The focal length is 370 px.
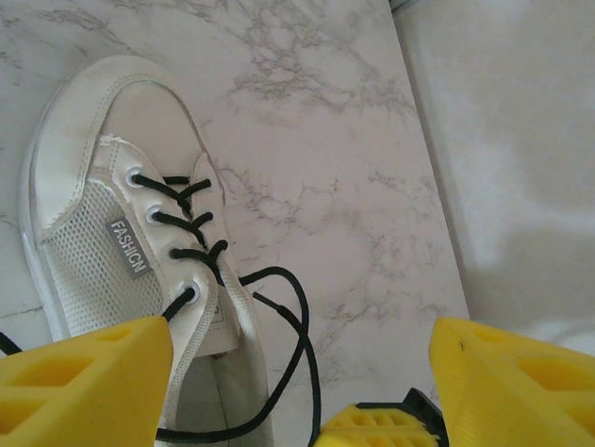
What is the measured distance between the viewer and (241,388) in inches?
7.05

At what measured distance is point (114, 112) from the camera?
0.171 m

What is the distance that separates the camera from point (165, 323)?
92mm

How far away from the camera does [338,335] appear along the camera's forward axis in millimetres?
324

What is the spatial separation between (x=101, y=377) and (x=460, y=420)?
0.073 m

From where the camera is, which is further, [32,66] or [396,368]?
[396,368]

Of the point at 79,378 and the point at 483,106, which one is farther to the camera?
the point at 483,106

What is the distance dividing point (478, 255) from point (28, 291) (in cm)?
59.6

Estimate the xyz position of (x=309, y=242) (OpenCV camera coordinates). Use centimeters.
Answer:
(1.1, 1.7, 32.3)

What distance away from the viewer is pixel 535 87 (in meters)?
0.524

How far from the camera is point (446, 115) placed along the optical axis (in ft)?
2.008

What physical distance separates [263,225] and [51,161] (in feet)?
0.509

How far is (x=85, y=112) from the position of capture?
0.546 ft

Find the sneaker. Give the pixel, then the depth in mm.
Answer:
(90, 213), 156 mm

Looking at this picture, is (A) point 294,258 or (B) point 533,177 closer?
(A) point 294,258

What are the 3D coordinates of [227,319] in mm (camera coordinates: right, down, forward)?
(-33, 46, 177)

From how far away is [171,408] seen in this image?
0.450 feet

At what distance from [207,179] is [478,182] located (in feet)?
1.720
